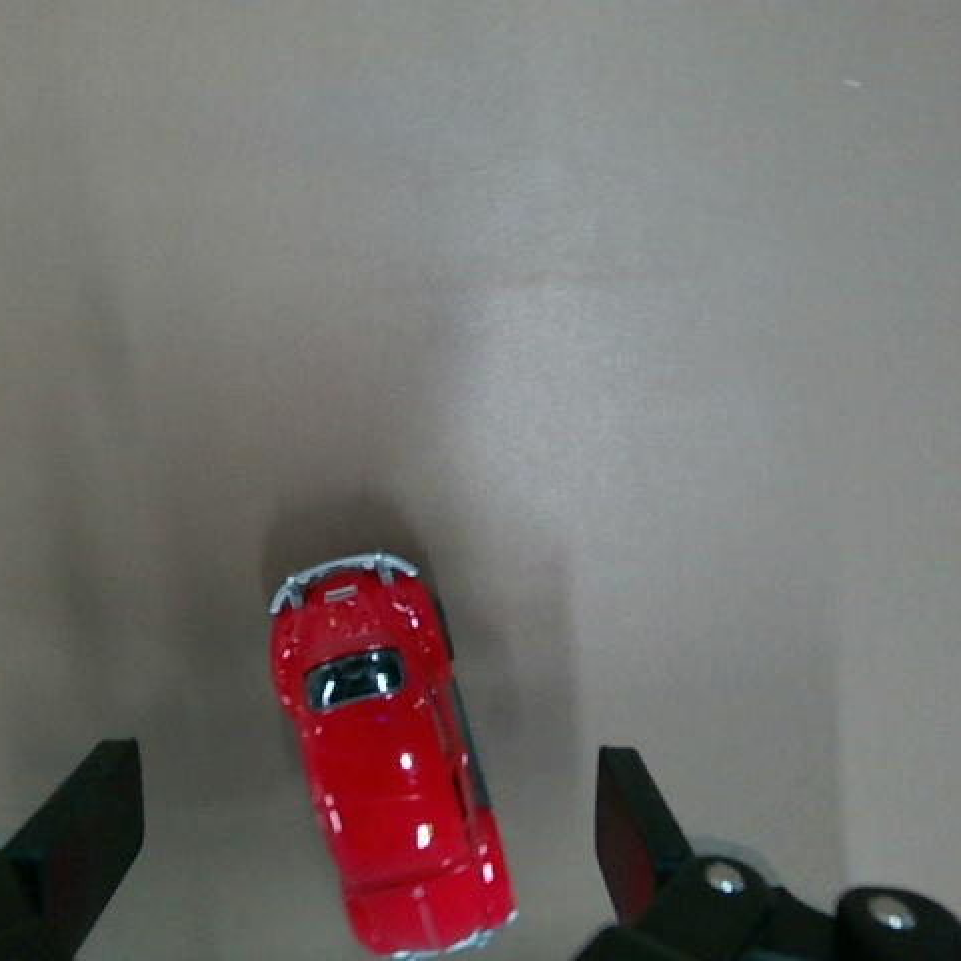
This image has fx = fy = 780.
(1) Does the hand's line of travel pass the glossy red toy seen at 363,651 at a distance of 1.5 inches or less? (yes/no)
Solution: Yes
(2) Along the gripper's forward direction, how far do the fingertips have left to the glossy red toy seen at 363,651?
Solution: 0.6 inches
